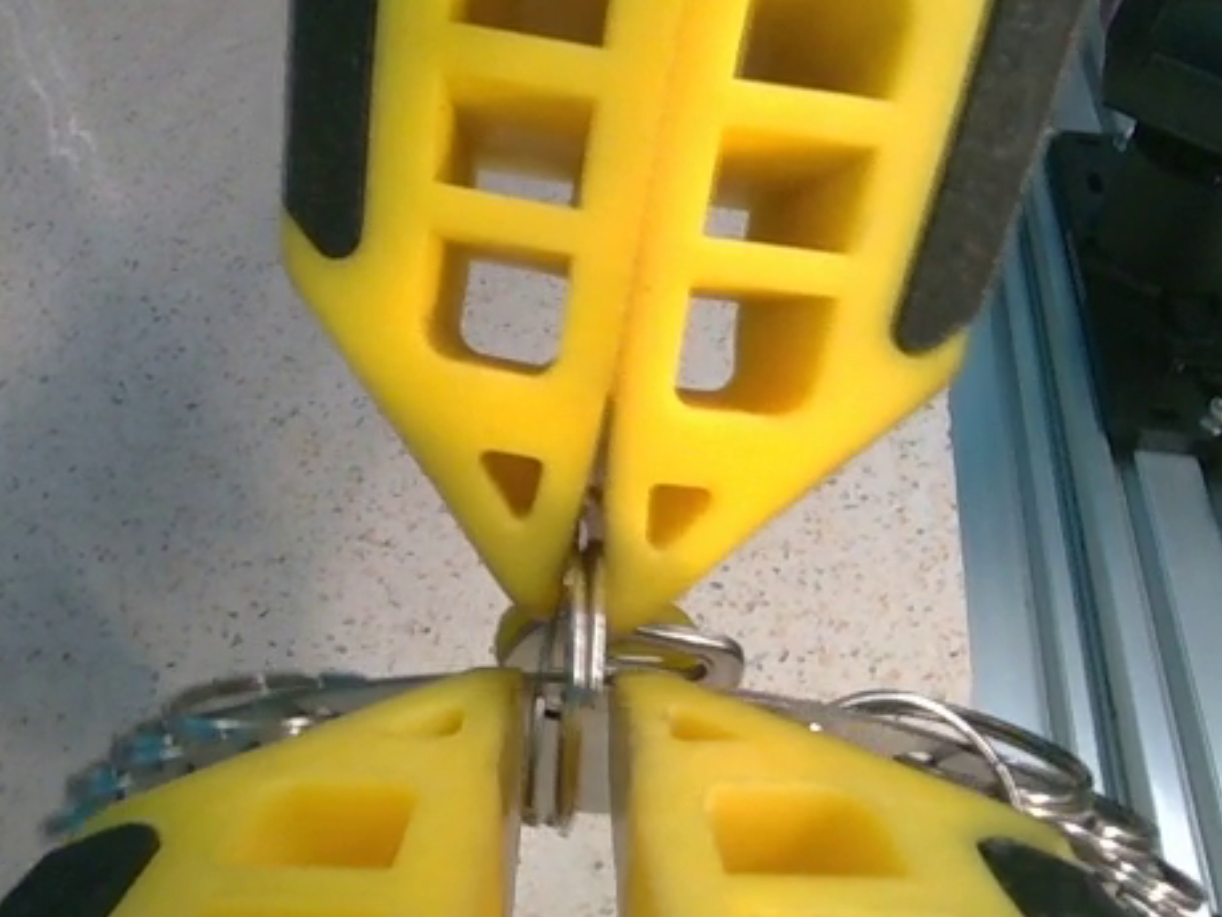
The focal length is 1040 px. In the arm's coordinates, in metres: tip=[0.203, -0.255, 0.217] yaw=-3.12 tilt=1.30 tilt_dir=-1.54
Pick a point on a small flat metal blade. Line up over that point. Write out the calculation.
Small flat metal blade: at (548, 742)
Where the gripper would land: (566, 727)
Error right in the picture ≈ -0.001 m
Error up in the picture ≈ -0.003 m
Picture right, in the arm's axes = (cos(yaw), sin(yaw)) = (cos(-3.12), sin(-3.12)) = (-1.000, -0.022)
Picture up, in the arm's axes = (-sin(yaw), cos(yaw)) = (0.022, -1.000)
Move = error right × picture right + error up × picture up = -0.001 × (-1.000, -0.022) + (-0.003) × (0.022, -1.000) = (0.001, 0.003) m
New position = tip + move = (0.203, -0.255) + (0.001, 0.003) = (0.204, -0.252) m
Length of the move = √(0.001² + 0.003²) = 0.003 m
Already lined up (within 0.02 m)? 0.003 < 0.02, so yes
